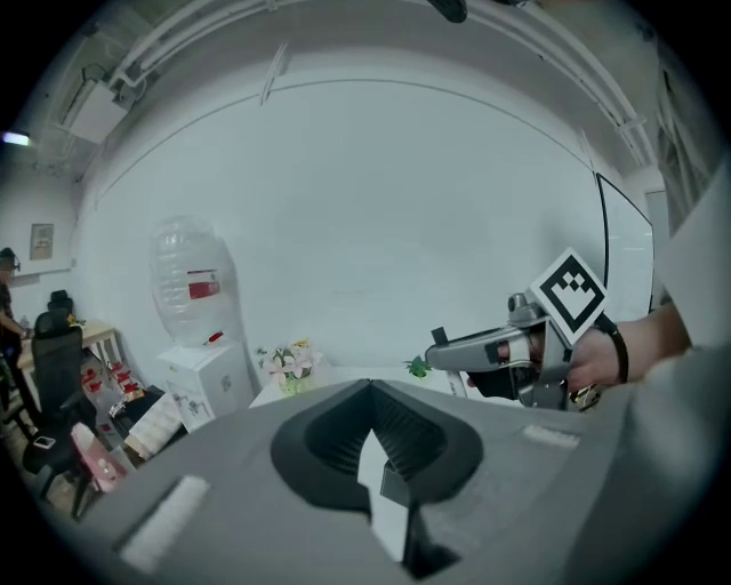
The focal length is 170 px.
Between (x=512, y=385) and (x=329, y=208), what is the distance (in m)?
0.72

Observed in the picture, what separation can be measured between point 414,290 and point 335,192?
19.82 inches

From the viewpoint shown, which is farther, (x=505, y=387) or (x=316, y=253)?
(x=316, y=253)

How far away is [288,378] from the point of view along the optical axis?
44.0 centimetres

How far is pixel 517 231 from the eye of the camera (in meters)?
0.66

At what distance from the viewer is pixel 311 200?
2.026ft

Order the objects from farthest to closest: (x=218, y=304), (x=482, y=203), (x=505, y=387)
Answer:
(x=482, y=203), (x=218, y=304), (x=505, y=387)

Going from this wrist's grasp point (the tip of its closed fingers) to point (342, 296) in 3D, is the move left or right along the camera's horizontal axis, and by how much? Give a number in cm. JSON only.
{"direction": "left", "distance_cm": 10.9}

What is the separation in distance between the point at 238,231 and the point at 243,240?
0.176 feet

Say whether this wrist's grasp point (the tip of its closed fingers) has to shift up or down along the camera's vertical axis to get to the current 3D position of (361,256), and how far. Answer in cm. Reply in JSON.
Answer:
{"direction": "up", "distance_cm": 19.5}

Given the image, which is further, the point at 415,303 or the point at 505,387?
the point at 415,303

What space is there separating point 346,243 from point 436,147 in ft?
1.95

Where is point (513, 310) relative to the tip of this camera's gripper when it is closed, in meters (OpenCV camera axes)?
(0.170, -0.032, 0.064)

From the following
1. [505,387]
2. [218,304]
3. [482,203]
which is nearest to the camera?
[505,387]

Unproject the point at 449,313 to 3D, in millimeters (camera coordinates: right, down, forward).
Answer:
(353, 89, 701)

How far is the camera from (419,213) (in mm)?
638

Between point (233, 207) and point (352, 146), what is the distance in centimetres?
57.7

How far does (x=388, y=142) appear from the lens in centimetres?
58.9

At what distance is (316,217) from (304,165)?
0.24m

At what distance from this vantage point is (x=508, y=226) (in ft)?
2.15

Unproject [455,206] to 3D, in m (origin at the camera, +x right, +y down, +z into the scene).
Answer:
(0.368, -0.367, 0.637)

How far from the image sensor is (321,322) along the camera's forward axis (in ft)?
2.26

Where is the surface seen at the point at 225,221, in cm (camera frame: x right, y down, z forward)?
(-63.6, -32.3, 61.0)

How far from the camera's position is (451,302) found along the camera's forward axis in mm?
695

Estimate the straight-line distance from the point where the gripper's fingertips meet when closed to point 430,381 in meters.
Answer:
0.59

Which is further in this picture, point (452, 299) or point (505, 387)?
point (452, 299)

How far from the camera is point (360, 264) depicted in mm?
660
